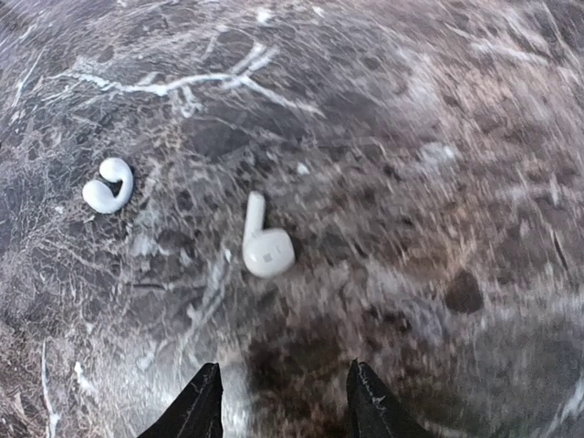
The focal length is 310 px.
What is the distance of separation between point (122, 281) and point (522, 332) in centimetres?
17.0

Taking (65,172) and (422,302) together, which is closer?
(422,302)

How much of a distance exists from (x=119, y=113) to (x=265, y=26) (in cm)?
9.4

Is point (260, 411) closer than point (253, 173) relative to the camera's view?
Yes

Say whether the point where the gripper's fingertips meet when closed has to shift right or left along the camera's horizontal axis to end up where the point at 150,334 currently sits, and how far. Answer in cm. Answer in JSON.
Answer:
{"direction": "left", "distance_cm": 5.7}

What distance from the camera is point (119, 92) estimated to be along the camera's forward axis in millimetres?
159

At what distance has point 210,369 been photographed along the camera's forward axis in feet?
0.284

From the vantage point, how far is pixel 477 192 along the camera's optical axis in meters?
0.107

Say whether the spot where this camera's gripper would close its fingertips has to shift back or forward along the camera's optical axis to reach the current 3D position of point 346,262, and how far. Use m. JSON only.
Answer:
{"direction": "forward", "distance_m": 0.018}

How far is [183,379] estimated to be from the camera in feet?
0.369

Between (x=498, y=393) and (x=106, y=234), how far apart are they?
0.606 feet

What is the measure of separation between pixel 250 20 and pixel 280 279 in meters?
0.140

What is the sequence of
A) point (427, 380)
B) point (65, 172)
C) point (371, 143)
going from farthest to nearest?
point (65, 172) → point (371, 143) → point (427, 380)

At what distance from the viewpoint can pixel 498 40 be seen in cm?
11.9

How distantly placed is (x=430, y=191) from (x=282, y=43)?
4.01 inches

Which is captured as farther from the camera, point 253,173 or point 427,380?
point 253,173

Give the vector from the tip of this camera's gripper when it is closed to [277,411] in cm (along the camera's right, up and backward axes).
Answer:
(-0.2, -2.0, -0.9)

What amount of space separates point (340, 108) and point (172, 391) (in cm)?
13.9

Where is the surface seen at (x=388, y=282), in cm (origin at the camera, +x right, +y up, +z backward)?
(3.8, -2.2, -10.6)

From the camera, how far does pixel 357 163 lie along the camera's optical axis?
0.391 feet

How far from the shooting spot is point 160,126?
0.473 feet

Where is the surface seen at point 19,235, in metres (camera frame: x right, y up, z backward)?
(-0.171, -0.010, -0.153)

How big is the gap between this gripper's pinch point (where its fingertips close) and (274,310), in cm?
2.7

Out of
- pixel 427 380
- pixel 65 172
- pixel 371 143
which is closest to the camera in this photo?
pixel 427 380

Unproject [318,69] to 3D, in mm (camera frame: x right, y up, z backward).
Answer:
(17, 70, -133)

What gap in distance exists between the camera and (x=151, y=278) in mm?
126

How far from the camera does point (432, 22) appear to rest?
129 mm
